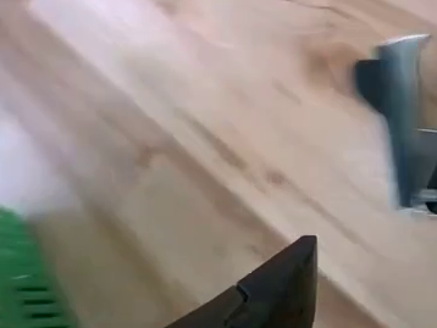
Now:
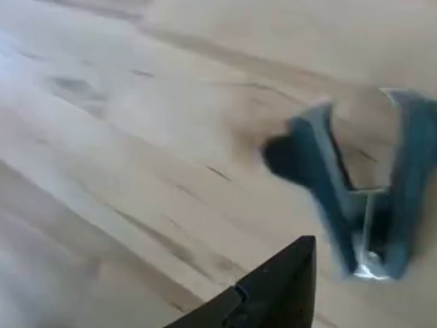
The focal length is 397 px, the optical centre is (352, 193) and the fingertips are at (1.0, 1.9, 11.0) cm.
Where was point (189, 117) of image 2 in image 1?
[261, 30]
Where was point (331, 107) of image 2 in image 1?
[425, 39]
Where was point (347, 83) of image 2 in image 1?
[430, 23]
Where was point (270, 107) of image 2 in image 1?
[345, 34]
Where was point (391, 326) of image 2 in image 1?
[434, 262]
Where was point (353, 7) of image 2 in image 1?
out of view
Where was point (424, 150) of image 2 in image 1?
out of view
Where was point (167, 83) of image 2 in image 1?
out of view
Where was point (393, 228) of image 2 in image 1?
out of view
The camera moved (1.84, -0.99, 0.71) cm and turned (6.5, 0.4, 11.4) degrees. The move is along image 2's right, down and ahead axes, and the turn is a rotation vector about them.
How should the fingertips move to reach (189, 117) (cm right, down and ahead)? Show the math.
In image 1: (261, 30)
Lens distortion: small
With the camera's turn undone = (261, 30) rotated by (-6.5, -0.4, -11.4) degrees = (236, 100)
Disparity in x = 236 - 189 = 47 px
Pixels from centre = 236 - 352 = -116 px
Depth = (focal length × move right - pixels from centre × move ahead) / disparity = (397 × 1.84 - (-116) × 0.71) / 47 = (730.48 - (-82.36)) / 47 = 812.84 / 47 = 17.3 cm
Right of the camera = (x - centre x) × depth / focal length = (189 - 352) × 17.3 / 397 = -7.1 cm
Down from the camera = (y - centre y) × depth / focal length = (117 - 193) × 17.3 / 397 = -3.3 cm
Offset = (right, down, depth) - fingertips = (-7.1, -3.3, 17.3) - (1.0, 1.9, 11.0) = (-8.1, -5.2, 6.3) cm
Would closing now pinch that exact spot? no
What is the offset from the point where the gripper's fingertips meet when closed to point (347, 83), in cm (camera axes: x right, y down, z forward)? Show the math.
In image 1: (430, 23)
Lens distortion: small
With the camera's turn undone = (430, 23) rotated by (-6.5, -0.4, -11.4) degrees = (395, 63)
Disparity in x = 395 - 347 = 48 px
Pixels from centre = 395 - 352 = 43 px
Depth = (focal length × move right - pixels from centre × move ahead) / disparity = (397 × 1.84 - 43 × 0.71) / 48 = (730.48 - 30.53) / 48 = 699.95 / 48 = 14.6 cm
Right of the camera = (x - centre x) × depth / focal length = (347 - 352) × 14.6 / 397 = -0.2 cm
Down from the camera = (y - centre y) × depth / focal length = (83 - 193) × 14.6 / 397 = -4.0 cm
Offset = (right, down, depth) - fingertips = (-0.2, -4.0, 14.6) - (1.0, 1.9, 11.0) = (-1.2, -5.9, 3.6) cm
Would closing now pinch that exact spot? no
